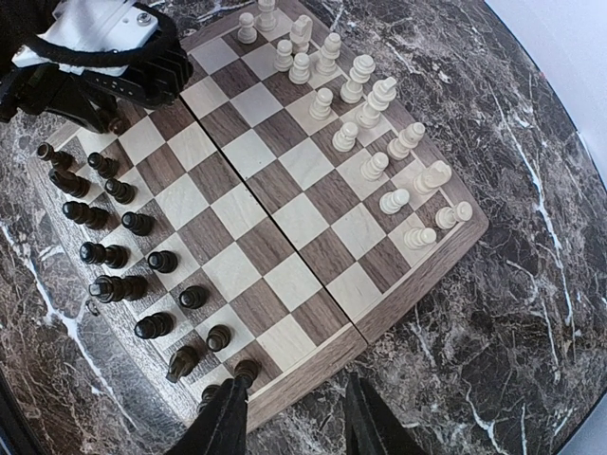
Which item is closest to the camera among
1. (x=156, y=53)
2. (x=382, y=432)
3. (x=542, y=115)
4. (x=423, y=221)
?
(x=382, y=432)

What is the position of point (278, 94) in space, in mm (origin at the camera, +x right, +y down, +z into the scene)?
(-12, -104, 238)

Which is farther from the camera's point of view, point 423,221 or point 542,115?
point 542,115

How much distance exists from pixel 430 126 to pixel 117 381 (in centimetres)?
35.3

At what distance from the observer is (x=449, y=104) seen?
0.918 ft

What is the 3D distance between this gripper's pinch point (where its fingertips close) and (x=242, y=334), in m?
0.123

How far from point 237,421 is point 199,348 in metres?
0.134

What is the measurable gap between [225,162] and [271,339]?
128 millimetres

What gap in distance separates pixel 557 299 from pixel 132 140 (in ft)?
1.411

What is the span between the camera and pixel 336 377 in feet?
0.771

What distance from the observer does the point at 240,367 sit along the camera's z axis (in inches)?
7.86

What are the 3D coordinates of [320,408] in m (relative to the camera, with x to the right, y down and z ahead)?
(0.020, 0.142, 0.230)

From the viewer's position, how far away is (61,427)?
0.204 m

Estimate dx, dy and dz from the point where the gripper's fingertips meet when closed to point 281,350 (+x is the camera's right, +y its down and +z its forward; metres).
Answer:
(-0.009, 0.031, 0.117)

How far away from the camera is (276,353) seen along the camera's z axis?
210mm

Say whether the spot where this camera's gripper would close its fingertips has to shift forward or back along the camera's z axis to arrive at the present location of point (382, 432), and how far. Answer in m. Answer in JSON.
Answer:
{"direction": "back", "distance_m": 0.030}

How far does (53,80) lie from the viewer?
13.4 centimetres

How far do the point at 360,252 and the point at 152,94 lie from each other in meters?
0.166

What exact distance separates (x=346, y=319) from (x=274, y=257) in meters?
0.066

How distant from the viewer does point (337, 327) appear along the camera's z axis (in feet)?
0.707

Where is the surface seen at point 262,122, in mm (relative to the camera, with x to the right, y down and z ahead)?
(-24, -79, 233)

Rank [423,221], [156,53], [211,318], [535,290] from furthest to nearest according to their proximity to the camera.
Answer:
[535,290] > [423,221] > [211,318] > [156,53]

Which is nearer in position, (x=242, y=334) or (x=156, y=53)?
(x=156, y=53)

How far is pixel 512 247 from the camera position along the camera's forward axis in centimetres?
26.4

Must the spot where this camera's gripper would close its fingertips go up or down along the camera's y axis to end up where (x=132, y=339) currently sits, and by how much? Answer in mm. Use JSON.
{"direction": "down", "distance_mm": 28}

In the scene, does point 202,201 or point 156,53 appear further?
point 202,201

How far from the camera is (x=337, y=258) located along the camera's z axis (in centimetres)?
22.3
